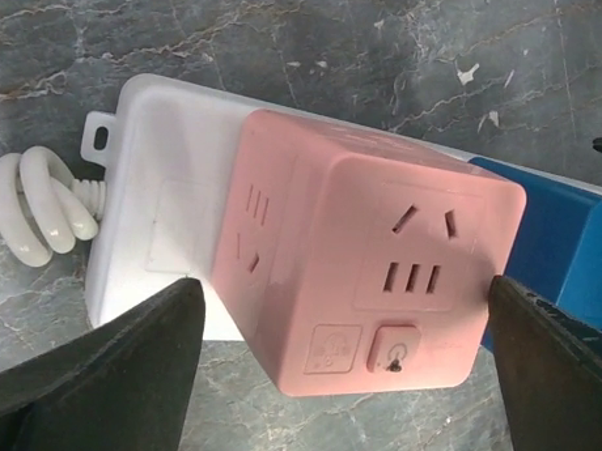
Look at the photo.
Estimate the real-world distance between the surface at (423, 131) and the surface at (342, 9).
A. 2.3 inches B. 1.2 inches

A

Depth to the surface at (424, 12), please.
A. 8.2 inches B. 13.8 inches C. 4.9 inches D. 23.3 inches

A

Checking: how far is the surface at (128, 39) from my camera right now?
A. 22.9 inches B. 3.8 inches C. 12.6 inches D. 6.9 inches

D

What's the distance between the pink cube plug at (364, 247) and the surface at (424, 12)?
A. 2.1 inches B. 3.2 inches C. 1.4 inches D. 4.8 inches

D

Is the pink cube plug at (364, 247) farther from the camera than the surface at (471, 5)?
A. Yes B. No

B

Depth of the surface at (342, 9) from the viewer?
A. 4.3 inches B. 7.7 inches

B

